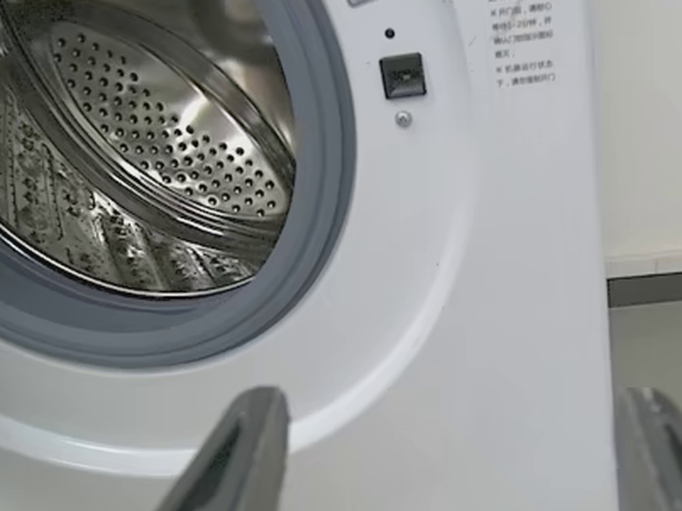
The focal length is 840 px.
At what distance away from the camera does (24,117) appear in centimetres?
89.4

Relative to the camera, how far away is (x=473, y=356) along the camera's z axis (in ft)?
1.65

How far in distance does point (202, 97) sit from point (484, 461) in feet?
1.68

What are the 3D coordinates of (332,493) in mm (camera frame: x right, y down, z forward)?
(-8, 168, 580)

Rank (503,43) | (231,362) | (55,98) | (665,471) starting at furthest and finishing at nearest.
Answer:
1. (55,98)
2. (231,362)
3. (503,43)
4. (665,471)

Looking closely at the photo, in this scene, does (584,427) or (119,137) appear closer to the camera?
(584,427)

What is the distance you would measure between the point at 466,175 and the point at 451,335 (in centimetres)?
9.9

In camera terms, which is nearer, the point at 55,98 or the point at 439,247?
the point at 439,247

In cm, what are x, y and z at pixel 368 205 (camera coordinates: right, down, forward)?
(1.5, -2.8, 49.8)

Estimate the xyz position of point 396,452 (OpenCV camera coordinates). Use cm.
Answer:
(3.6, 13.2, 55.1)

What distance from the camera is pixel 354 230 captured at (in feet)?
1.66

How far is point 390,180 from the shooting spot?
1.597ft

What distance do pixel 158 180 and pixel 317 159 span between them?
19.47 inches

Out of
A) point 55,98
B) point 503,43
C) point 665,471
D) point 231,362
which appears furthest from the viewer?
point 55,98

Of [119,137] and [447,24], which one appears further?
[119,137]

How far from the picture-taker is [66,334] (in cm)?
59.5

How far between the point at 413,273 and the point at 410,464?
0.455 feet

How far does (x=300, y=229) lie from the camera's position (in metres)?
0.51

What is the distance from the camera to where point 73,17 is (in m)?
0.88

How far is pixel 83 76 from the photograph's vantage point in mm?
906

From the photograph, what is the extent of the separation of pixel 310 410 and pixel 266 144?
1.295 feet

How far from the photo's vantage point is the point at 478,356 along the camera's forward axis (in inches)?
19.82

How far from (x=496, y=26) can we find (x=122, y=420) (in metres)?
0.38
